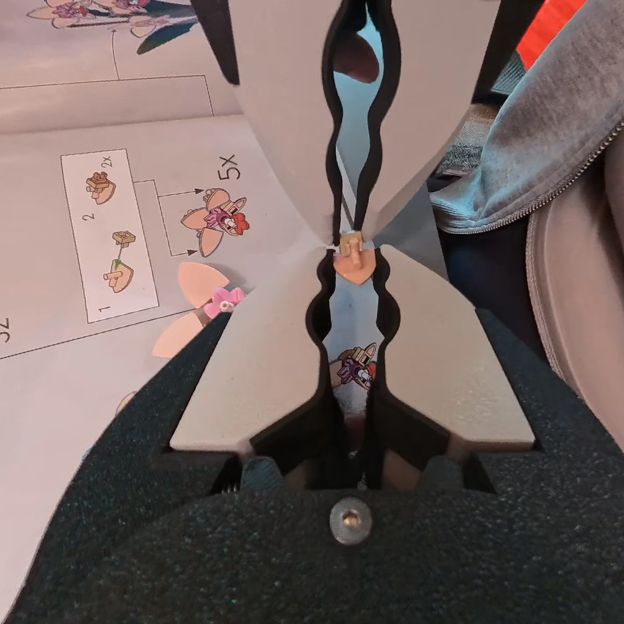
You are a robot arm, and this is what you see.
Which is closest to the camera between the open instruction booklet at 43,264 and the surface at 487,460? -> The surface at 487,460
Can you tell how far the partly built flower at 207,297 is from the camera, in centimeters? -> 14.4 centimeters
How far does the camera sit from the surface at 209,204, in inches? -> 6.5 inches
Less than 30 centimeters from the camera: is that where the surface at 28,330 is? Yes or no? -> Yes
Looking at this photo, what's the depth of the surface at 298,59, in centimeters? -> 7.9 centimeters
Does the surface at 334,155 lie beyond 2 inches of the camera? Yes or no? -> Yes
